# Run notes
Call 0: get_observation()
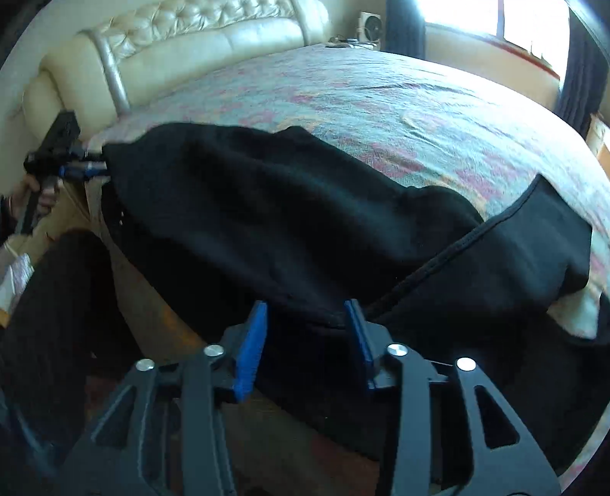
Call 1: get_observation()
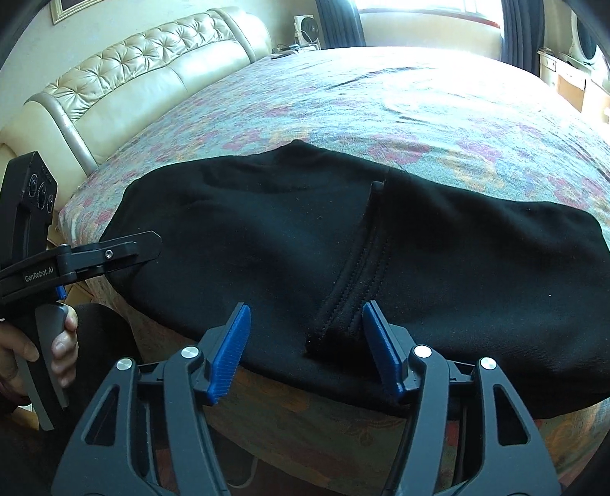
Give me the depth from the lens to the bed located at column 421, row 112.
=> Around 32.5 centimeters
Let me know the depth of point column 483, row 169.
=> Around 21.2 centimeters
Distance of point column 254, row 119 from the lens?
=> Around 44.7 centimeters
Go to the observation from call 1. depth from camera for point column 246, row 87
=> Around 73.8 centimeters
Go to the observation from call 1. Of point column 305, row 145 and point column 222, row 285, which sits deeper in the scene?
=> Point column 305, row 145
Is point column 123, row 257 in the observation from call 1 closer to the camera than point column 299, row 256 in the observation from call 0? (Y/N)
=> Y
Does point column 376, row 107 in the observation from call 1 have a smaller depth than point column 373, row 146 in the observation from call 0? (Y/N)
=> N
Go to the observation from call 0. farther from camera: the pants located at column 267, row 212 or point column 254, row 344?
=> The pants located at column 267, row 212
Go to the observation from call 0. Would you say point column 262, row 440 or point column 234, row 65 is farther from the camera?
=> Point column 234, row 65
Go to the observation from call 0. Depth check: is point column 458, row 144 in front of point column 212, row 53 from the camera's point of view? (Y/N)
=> Y
